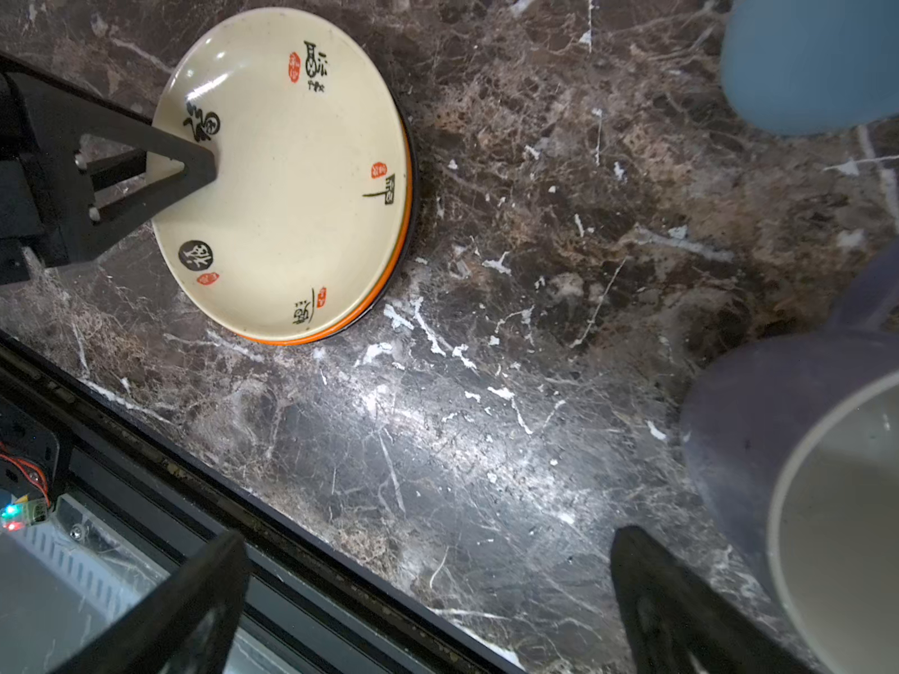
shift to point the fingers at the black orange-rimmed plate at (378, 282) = 24 millimeters to the left; 24 millimeters up
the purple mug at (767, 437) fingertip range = 96 millimeters
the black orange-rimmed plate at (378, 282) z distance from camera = 188 millimeters
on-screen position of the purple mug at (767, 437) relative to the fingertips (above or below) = above
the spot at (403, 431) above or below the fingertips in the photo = above
